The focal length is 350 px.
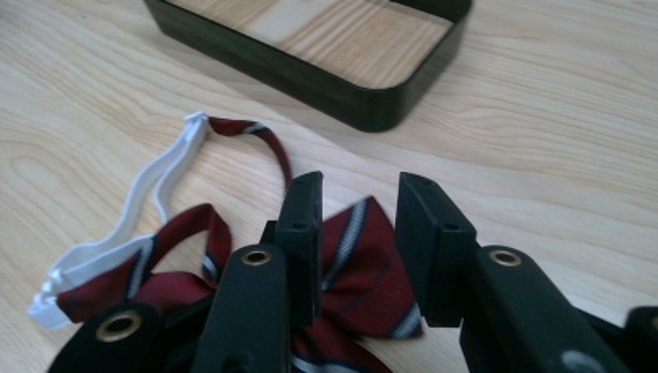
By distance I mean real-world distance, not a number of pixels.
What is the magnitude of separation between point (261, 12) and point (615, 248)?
0.768ft

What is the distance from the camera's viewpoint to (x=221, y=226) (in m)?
0.160

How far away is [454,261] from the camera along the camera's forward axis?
0.074m

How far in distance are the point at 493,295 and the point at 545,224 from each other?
0.364 ft

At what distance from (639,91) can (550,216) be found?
9.8 centimetres

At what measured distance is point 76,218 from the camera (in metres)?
0.173

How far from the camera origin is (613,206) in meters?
0.152

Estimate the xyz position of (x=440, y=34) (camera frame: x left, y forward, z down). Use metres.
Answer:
(-0.065, 0.206, -0.089)

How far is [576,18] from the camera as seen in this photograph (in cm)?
21.9

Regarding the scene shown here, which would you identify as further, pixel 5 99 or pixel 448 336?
pixel 5 99

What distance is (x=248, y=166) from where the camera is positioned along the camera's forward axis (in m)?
0.180

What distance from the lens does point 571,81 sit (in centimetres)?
19.1

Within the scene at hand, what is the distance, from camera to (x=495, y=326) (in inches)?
2.31

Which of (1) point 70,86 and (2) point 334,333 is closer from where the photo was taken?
(2) point 334,333

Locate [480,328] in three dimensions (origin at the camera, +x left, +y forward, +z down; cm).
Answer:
(-2.8, 6.5, 2.7)

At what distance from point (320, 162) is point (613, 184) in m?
0.135

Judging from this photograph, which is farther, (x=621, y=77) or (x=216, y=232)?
(x=621, y=77)
